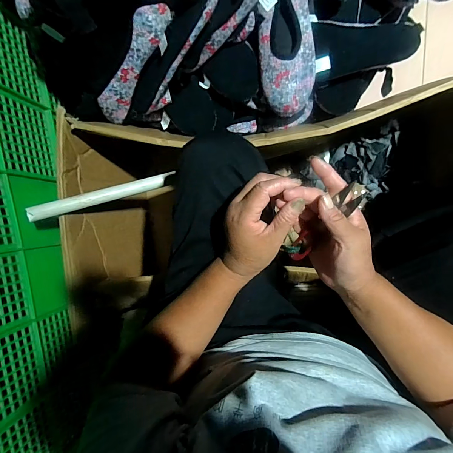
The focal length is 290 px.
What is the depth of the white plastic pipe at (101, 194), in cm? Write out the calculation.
Endpoints: (26, 216), (170, 180)
Real size: about 27.7 cm
Apparent size = sqrt((170 - 26)^2 + (216 - 180)^2) = 148 px
Distance from the camera = focal length * real size / apparent size = 290 * 27.7 / 148 = 54.3 cm
